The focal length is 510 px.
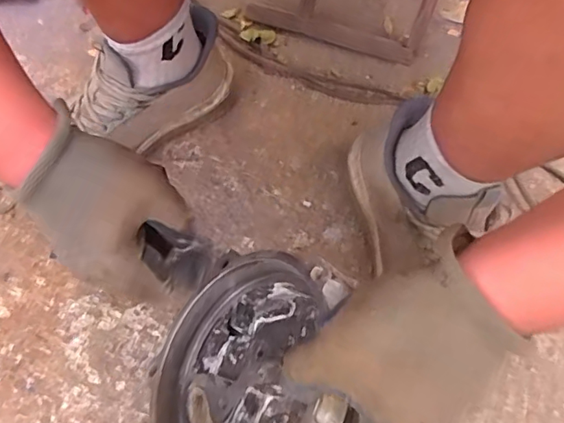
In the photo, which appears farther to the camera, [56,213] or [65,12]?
[65,12]

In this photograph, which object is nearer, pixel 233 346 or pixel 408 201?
pixel 233 346

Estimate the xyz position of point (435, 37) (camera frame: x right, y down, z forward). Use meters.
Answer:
(0.232, -0.267, 0.785)

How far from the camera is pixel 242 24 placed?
741mm

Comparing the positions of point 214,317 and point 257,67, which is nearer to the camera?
point 214,317

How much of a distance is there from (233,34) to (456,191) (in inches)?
16.47

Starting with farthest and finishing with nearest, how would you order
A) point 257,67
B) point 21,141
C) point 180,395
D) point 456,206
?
point 257,67 → point 456,206 → point 180,395 → point 21,141

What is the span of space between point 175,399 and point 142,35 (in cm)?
32.7

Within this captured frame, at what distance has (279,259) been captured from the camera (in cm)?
37.9

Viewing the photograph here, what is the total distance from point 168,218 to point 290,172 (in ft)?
1.037

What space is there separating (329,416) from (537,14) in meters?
0.248

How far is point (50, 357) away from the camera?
1.675ft

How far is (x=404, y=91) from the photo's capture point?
72.3 centimetres

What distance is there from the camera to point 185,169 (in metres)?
0.624

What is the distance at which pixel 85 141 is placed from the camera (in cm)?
30.8

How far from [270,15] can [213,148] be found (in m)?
0.264

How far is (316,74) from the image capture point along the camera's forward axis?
0.716 m

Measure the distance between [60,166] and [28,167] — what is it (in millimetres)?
20

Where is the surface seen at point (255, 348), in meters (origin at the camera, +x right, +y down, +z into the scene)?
(-0.022, 0.106, 0.414)

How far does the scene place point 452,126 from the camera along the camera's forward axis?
413 mm

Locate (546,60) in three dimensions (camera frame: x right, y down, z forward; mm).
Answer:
(147, -86, 299)

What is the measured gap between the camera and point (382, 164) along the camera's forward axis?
1.781 ft

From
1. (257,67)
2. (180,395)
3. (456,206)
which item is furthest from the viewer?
(257,67)
